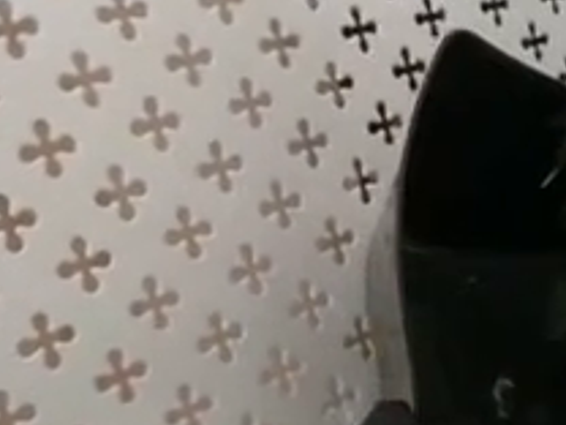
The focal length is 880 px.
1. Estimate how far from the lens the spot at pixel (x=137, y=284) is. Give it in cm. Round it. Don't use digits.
twelve centimetres
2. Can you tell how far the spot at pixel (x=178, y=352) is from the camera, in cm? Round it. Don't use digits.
thirteen centimetres
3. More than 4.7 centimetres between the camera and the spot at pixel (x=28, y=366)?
yep
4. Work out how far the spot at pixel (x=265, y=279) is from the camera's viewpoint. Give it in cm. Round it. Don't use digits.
thirteen centimetres
